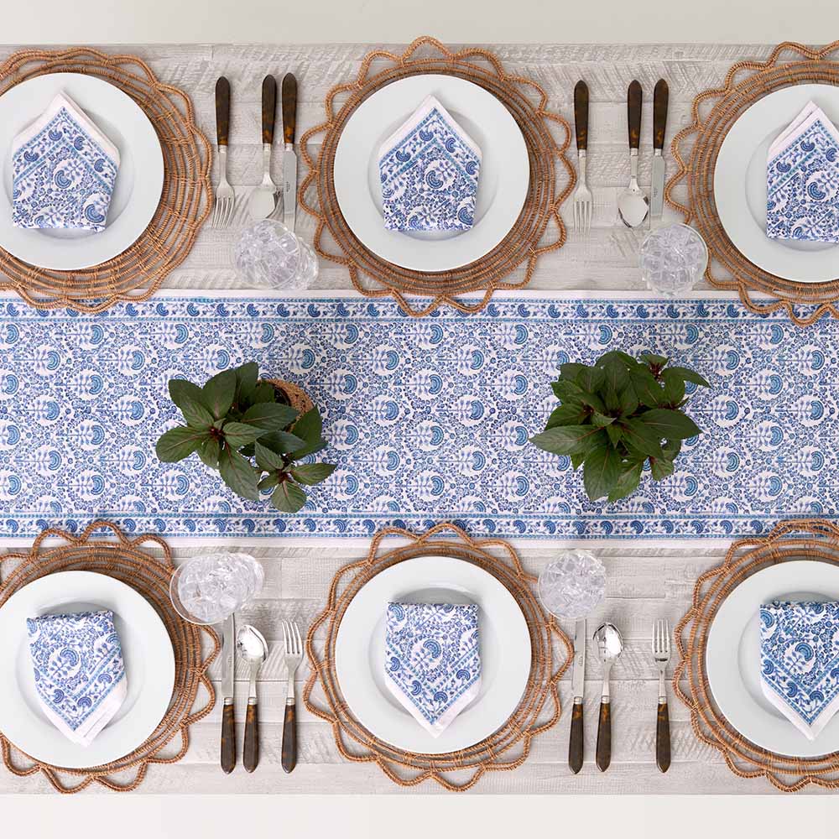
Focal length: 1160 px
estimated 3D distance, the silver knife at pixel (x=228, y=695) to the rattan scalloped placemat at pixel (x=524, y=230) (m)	0.78
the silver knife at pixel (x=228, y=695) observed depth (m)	1.64
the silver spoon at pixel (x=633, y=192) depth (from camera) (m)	1.65
